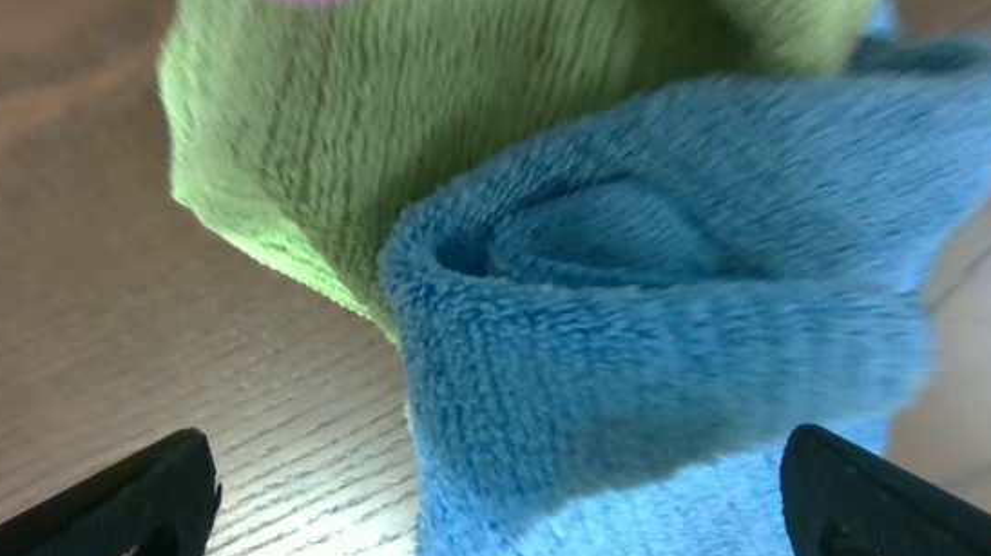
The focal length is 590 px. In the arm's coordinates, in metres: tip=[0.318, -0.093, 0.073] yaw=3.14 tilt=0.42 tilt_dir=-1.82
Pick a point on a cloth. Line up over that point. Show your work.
Cloth: pixel (653, 279)
Where the gripper would land: (484, 463)
Gap right in the image ≈ 0.032 m
Gap up in the image ≈ 0.031 m
Image right, in the arm's axes = (cos(yaw), sin(yaw)) = (cos(3.14), sin(3.14)) = (-1.000, 0.002)
Image up, in the arm's axes = (-sin(yaw), cos(yaw)) = (-0.002, -1.000)
Move = gap right * image right + gap up * image up = 0.032 * (-1.000, 0.002) + 0.031 * (-0.002, -1.000) = (-0.032, -0.031) m
Target = tip + move = (0.318, -0.093) + (-0.032, -0.031) = (0.286, -0.124) m
Distance to move = sqrt((-0.032)^2 + (-0.031)^2) = 0.045 m
Already lined up (within 0.02 m)? 0.045 >= 0.02, so no
